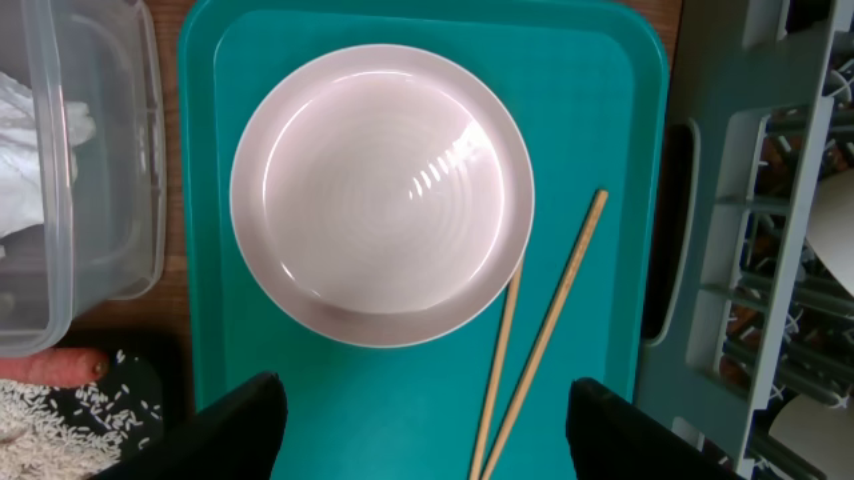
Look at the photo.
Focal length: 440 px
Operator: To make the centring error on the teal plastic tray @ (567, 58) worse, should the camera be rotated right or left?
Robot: Left
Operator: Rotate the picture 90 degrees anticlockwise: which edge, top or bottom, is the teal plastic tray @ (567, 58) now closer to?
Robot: Top
